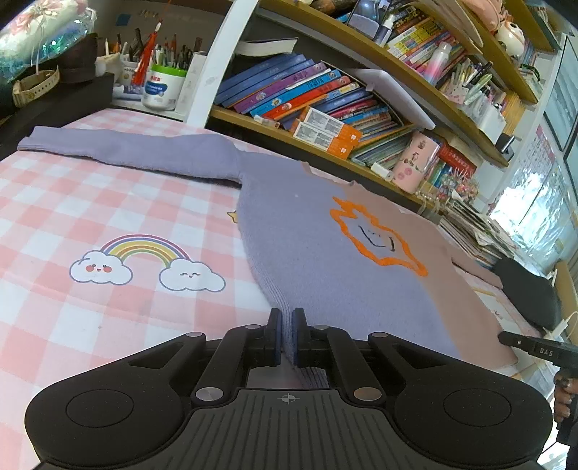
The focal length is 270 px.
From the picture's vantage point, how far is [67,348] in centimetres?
9.2

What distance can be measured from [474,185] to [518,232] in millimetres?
1146

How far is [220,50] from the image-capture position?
1.296 ft

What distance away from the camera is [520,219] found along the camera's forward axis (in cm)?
132.3

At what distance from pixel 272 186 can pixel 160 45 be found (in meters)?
0.57

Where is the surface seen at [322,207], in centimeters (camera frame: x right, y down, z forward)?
(4.5, -5.7, 36.2)

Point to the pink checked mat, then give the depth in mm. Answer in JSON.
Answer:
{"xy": [90, 203], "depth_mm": 178}

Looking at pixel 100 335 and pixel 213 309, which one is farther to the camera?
pixel 213 309

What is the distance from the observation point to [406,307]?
0.768 ft

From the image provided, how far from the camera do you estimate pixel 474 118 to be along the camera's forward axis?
0.56 metres

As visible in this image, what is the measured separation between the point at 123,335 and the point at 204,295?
0.198ft

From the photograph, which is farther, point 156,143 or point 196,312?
point 156,143

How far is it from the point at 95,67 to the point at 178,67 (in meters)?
0.27

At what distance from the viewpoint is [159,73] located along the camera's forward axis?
1.438 feet

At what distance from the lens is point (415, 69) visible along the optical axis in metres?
0.55

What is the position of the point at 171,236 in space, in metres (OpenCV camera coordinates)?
(-0.091, -0.010, 0.195)

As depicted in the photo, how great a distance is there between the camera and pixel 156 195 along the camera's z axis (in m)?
0.23

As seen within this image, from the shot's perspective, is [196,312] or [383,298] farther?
[383,298]
